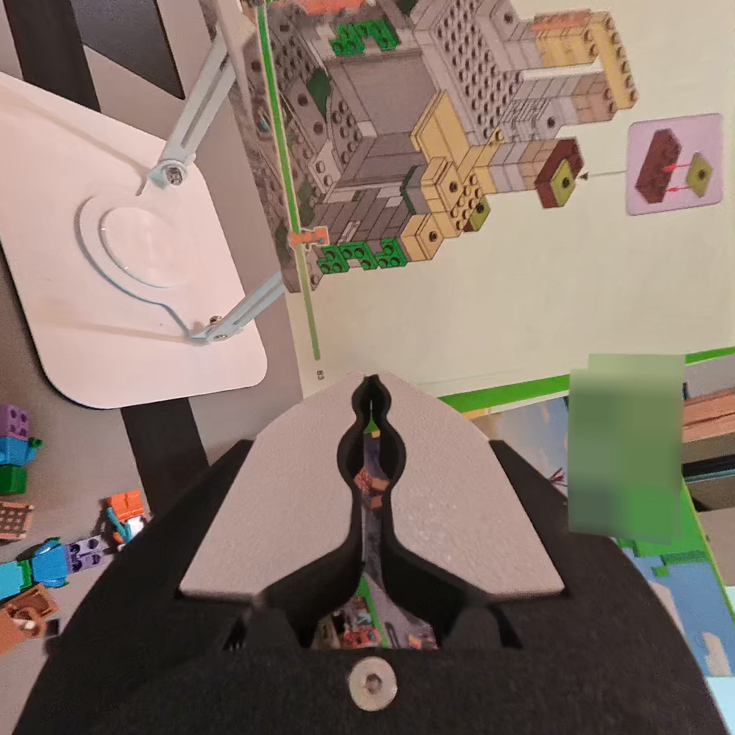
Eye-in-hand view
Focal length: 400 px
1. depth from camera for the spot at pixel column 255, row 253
Around 418 millimetres.
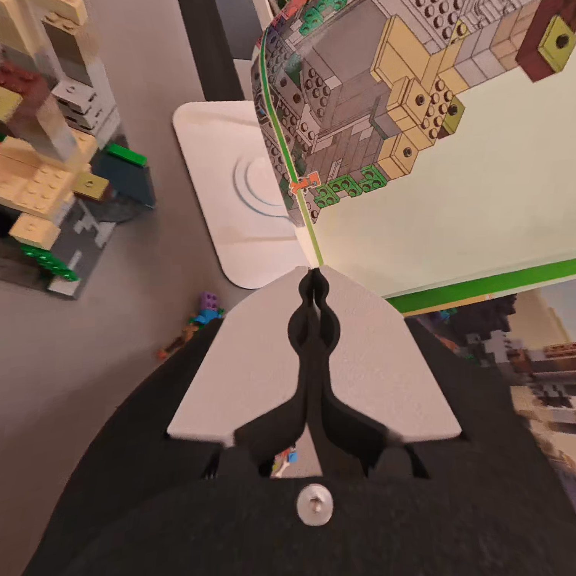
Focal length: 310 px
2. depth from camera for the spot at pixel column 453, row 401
Around 67 millimetres.
